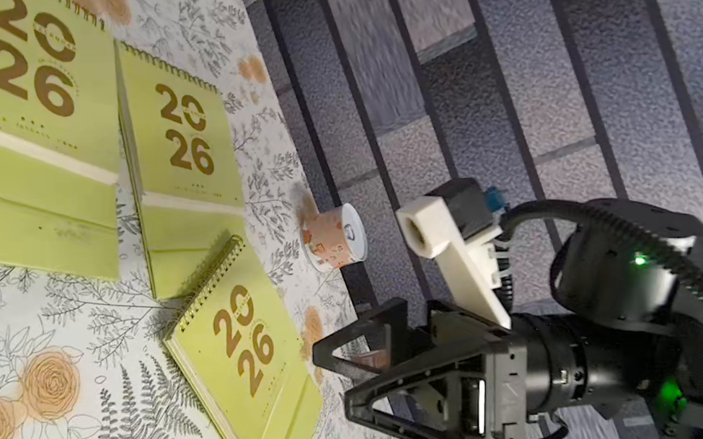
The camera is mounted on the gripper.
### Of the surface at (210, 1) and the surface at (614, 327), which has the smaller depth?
the surface at (614, 327)

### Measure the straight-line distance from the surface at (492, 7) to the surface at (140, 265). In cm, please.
55.5 cm

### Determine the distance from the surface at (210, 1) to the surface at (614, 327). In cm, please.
54.2 cm

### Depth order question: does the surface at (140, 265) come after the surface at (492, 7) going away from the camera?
no

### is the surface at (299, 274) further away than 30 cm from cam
yes

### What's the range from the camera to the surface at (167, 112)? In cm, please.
43.7 cm

